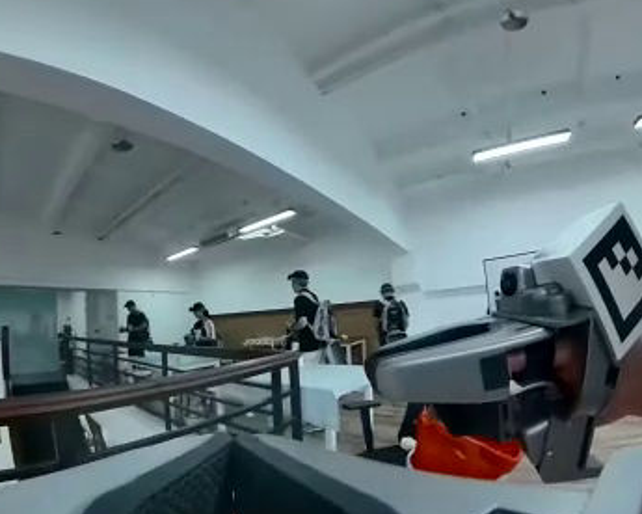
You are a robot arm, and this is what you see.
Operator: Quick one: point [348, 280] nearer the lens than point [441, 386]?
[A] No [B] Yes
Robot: [A]
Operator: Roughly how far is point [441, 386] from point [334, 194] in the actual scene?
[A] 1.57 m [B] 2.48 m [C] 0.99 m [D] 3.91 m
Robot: [B]
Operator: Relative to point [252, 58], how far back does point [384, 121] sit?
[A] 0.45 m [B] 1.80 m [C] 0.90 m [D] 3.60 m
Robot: [B]
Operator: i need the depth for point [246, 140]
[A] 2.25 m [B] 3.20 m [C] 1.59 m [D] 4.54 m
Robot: [C]
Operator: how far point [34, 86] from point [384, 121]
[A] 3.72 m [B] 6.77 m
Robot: [A]
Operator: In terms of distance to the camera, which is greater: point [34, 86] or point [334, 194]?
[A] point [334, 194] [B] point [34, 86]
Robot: [A]
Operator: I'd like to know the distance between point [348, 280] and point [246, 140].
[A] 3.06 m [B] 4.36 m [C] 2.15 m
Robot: [B]
